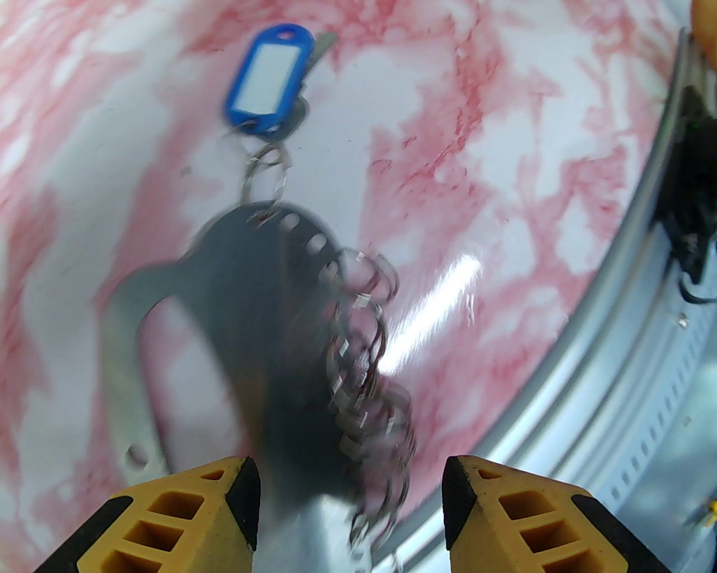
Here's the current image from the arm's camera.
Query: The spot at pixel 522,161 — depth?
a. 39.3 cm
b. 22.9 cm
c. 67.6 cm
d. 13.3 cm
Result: d.
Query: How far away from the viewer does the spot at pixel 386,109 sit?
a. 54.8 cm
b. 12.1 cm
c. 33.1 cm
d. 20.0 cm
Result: b.
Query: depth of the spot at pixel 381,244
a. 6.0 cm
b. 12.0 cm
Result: b.
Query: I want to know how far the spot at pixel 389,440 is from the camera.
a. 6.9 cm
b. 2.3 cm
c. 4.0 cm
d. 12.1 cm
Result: d.
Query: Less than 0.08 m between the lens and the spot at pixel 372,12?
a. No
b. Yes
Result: a.
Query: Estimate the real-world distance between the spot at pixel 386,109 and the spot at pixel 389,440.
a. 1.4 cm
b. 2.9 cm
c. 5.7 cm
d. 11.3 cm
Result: d.
